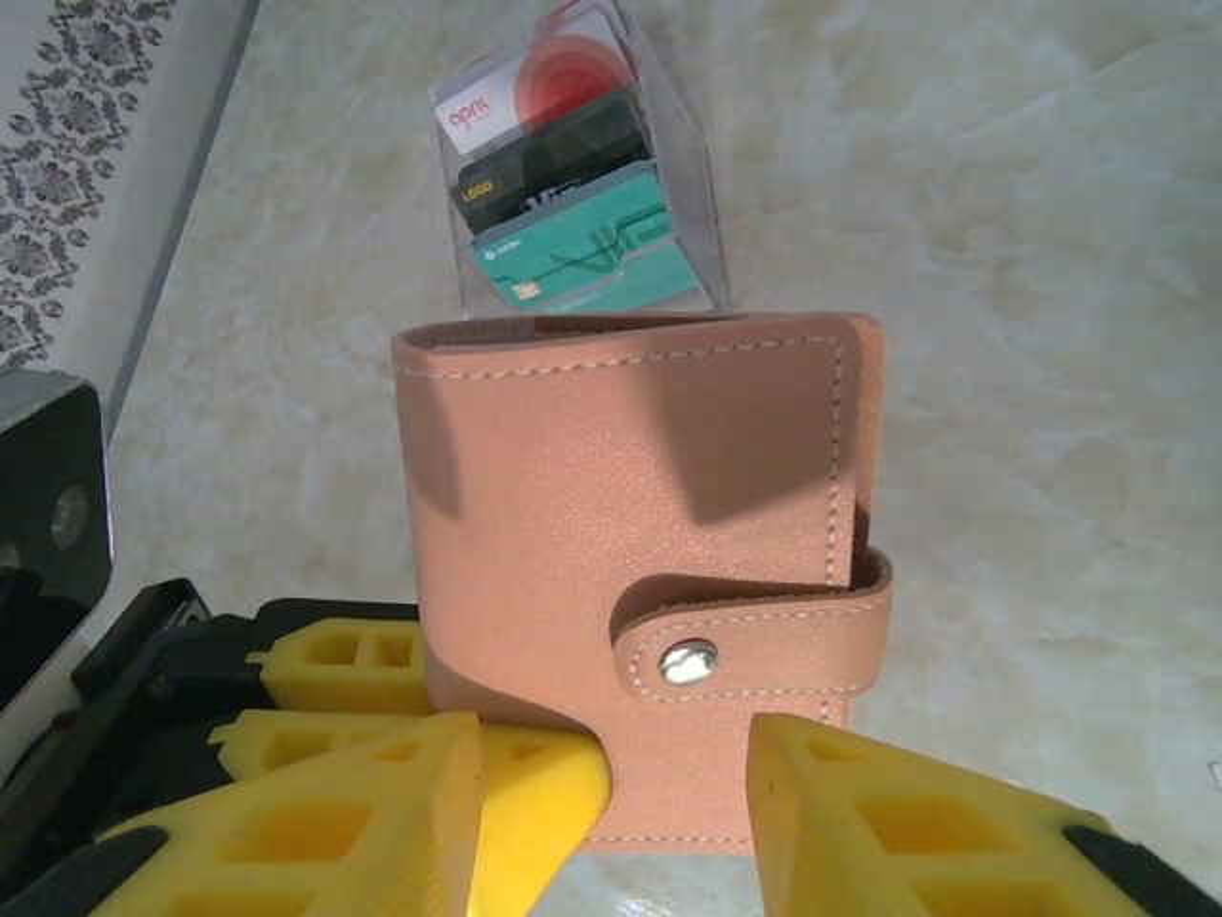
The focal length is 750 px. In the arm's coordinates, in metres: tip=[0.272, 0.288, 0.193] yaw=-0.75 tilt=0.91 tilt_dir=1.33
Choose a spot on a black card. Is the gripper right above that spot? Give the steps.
Black card: pixel (552, 169)
Where the gripper would land: (910, 720)
Offset right in the picture ≈ -0.104 m
Offset up in the picture ≈ 0.216 m
Picture right, in the arm's axes = (cos(yaw), sin(yaw)) = (cos(-0.75), sin(-0.75)) = (0.732, -0.682)
Picture up, in the arm's axes = (-sin(yaw), cos(yaw)) = (0.682, 0.732)
Move = offset right × picture right + offset up × picture up = -0.104 × (0.732, -0.682) + 0.216 × (0.682, 0.732) = (0.071, 0.229) m
Target = tip + move = (0.272, 0.288) + (0.071, 0.229) = (0.343, 0.517) m
Distance to move = √(0.071² + 0.229²) = 0.240 m
Lined up (within 0.02 m)? 0.240 ≥ 0.02, so no
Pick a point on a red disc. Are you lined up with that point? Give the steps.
Red disc: pixel (545, 85)
Where the gripper would land: (910, 720)
Offset right in the picture ≈ -0.099 m
Offset up in the picture ≈ 0.245 m
Picture right, in the arm's axes = (cos(yaw), sin(yaw)) = (cos(-0.75), sin(-0.75)) = (0.732, -0.682)
Picture up, in the arm's axes = (-sin(yaw), cos(yaw)) = (0.682, 0.732)
Move = offset right × picture right + offset up × picture up = -0.099 × (0.732, -0.682) + 0.245 × (0.682, 0.732) = (0.095, 0.247) m
Target = tip + move = (0.272, 0.288) + (0.095, 0.247) = (0.367, 0.535) m
Distance to move = √(0.095² + 0.247²) = 0.265 m
Lined up (within 0.02 m)? 0.265 ≥ 0.02, so no
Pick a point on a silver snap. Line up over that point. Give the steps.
Silver snap: pixel (680, 665)
Where the gripper would land: (910, 720)
Offset right in the picture ≈ -0.003 m
Offset up in the picture ≈ 0.011 m
Picture right, in the arm's axes = (cos(yaw), sin(yaw)) = (cos(-0.75), sin(-0.75)) = (0.732, -0.682)
Picture up, in the arm's axes = (-sin(yaw), cos(yaw)) = (0.682, 0.732)
Move = offset right × picture right + offset up × picture up = -0.003 × (0.732, -0.682) + 0.011 × (0.682, 0.732) = (0.005, 0.010) m
Target = tip + move = (0.272, 0.288) + (0.005, 0.010) = (0.277, 0.298) m
Distance to move = √(0.005² + 0.010²) = 0.011 m
Already lined up (within 0.02 m)? 0.011 < 0.02, so yes
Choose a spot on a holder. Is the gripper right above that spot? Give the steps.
Holder: pixel (632, 497)
Where the gripper would land: (910, 720)
Offset right in the picture ≈ -0.002 m
Offset up in the picture ≈ 0.034 m
Picture right, in the arm's axes = (cos(yaw), sin(yaw)) = (cos(-0.75), sin(-0.75)) = (0.732, -0.682)
Picture up, in the arm's axes = (-sin(yaw), cos(yaw)) = (0.682, 0.732)
Move = offset right × picture right + offset up × picture up = -0.002 × (0.732, -0.682) + 0.034 × (0.682, 0.732) = (0.022, 0.026) m
Target = tip + move = (0.272, 0.288) + (0.022, 0.026) = (0.294, 0.314) m
Distance to move = √(0.022² + 0.026²) = 0.034 m
Lined up (within 0.02 m)? 0.034 ≥ 0.02, so no
